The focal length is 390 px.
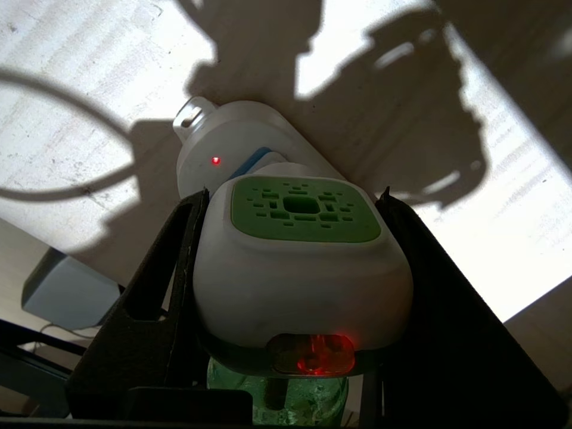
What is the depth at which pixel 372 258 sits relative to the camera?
8.3 cm

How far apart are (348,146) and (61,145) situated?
130mm

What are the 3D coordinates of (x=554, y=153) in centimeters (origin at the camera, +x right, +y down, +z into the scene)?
(12.9, -2.9, 19.4)

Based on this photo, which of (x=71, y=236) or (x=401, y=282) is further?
(x=71, y=236)

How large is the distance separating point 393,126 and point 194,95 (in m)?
0.09

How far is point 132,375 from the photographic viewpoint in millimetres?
65

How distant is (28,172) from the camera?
172 mm

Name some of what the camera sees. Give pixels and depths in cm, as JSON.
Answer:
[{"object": "white power strip", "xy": [224, 148], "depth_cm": 14.4}]

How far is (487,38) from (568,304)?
4.908ft

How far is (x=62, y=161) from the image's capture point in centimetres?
17.1

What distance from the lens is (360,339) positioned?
0.08 metres

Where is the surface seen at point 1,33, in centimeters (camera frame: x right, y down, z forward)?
(-10.8, -6.9, 13.9)

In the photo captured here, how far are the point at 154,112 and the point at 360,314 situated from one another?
0.422 ft

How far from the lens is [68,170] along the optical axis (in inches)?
6.82

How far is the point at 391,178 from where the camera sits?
0.19 m

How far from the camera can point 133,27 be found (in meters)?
0.15

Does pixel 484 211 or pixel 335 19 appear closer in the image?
pixel 335 19
